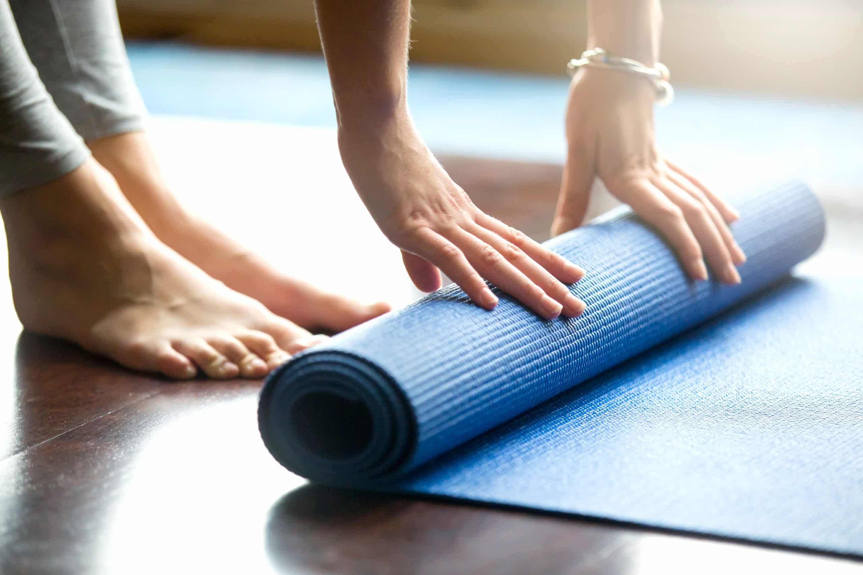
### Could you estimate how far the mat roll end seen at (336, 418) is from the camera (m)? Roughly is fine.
0.91

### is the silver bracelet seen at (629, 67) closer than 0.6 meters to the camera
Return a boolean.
False

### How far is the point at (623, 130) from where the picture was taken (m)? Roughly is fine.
1.10

